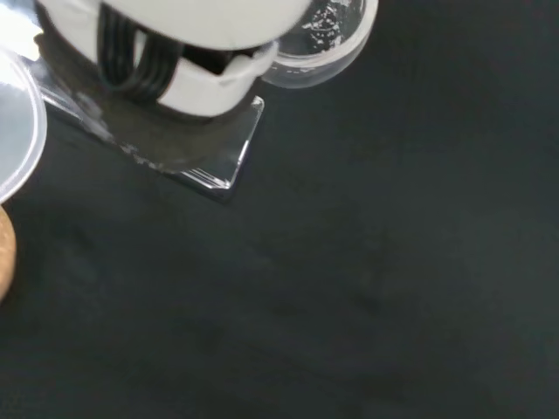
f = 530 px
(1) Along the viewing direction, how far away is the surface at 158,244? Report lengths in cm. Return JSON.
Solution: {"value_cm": 36.3}
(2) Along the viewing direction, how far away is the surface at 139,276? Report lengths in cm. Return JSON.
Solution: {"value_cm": 34.8}
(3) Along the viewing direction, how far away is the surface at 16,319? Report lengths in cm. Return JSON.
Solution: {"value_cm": 30.6}
